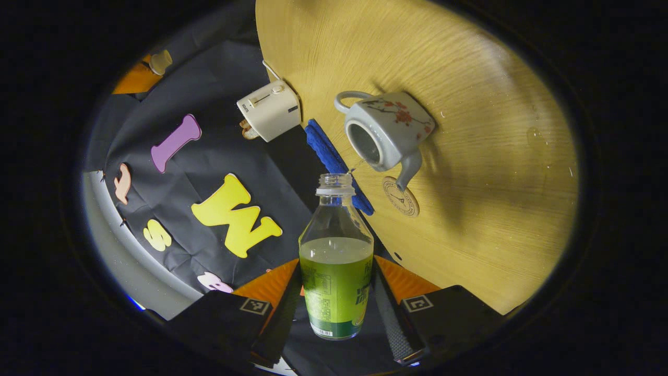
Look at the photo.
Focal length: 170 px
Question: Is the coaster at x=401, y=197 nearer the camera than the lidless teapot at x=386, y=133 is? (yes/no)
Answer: No.

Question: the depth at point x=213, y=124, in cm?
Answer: I'd estimate 46.5 cm.

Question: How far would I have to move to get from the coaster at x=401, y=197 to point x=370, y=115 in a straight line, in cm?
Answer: Just about 20.3 cm.

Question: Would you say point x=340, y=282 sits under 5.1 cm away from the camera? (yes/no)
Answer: No.

